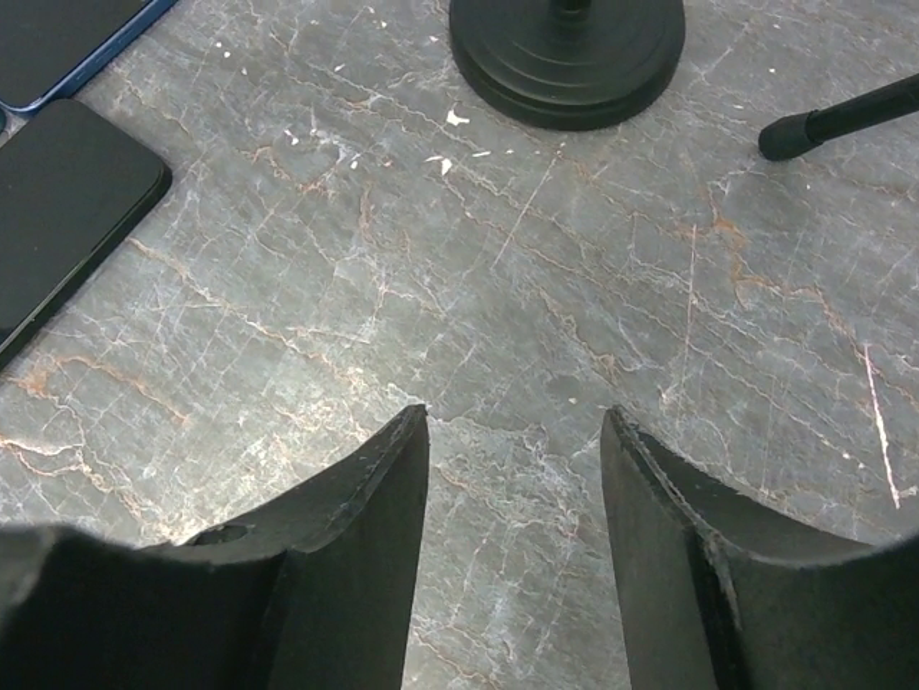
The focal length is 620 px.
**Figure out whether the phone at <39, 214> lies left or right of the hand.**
left

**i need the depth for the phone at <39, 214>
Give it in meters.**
About 0.273 m.

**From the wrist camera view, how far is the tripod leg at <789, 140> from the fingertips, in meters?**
I estimate 0.200 m.

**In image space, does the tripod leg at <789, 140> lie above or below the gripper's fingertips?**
The tripod leg at <789, 140> appears above the gripper's fingertips in the picture.

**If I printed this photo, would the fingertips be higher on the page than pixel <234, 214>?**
No.

